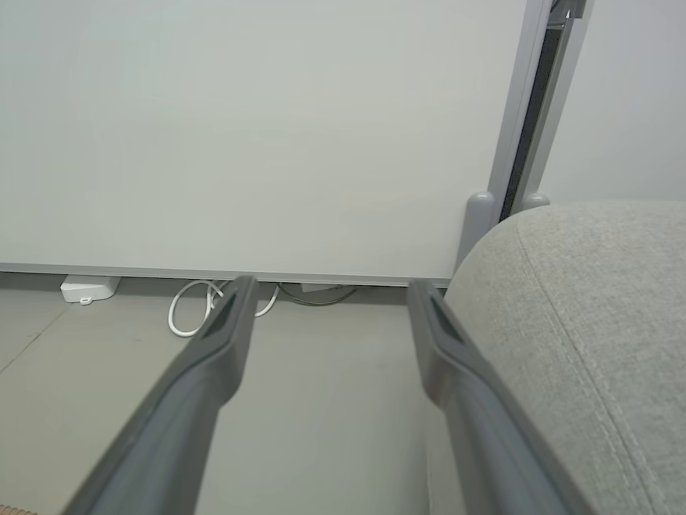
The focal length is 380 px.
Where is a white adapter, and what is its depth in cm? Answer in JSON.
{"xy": [90, 287], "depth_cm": 74.0}
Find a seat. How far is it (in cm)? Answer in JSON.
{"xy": [620, 318], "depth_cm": 18.6}
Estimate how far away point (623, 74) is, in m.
0.467
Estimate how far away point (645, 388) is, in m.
0.154
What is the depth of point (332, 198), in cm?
59.8
